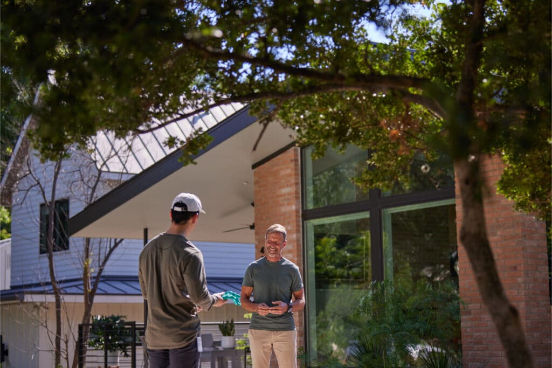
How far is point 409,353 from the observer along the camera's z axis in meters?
8.46

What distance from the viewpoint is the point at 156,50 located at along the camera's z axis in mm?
3648

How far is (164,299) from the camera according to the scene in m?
4.94

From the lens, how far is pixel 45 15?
12.3ft

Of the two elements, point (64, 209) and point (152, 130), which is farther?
point (64, 209)

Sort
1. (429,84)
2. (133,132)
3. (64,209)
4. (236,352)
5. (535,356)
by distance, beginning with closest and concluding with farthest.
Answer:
(429,84) → (133,132) → (535,356) → (236,352) → (64,209)

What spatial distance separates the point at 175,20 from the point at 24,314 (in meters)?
17.1

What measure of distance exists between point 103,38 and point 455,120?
172 centimetres

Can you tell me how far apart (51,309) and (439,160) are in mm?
17106

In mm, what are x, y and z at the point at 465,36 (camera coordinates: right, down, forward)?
(1091, -851, 4391)

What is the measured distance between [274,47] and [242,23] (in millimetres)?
244

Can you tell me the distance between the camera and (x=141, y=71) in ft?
14.1

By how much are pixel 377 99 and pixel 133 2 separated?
6.80 ft

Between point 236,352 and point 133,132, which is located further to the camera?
point 236,352

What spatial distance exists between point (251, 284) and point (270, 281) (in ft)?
0.66

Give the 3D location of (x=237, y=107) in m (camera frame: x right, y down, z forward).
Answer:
(-0.85, -1.69, 16.84)

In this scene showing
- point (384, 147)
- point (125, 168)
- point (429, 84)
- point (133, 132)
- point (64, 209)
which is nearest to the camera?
point (429, 84)

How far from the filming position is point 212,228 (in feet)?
49.9

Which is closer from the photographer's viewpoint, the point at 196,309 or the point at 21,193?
the point at 196,309

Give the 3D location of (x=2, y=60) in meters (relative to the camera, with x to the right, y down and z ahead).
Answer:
(-1.43, -0.65, 4.00)

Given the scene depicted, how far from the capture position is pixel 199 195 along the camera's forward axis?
1262cm

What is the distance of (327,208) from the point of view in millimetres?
10766

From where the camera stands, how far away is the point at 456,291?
8953 millimetres
